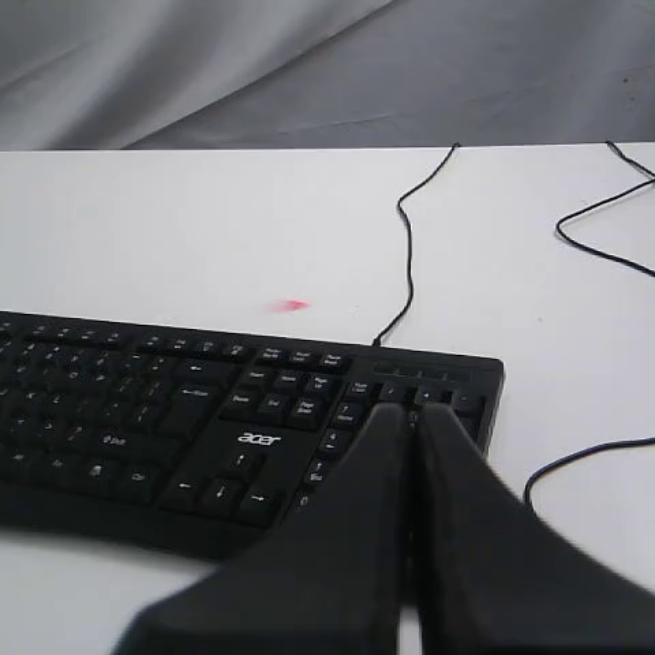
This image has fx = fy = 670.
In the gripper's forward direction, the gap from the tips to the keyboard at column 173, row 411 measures 22.1 cm.
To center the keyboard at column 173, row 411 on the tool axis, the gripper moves 12.3 cm to the left and 11.0 cm down.
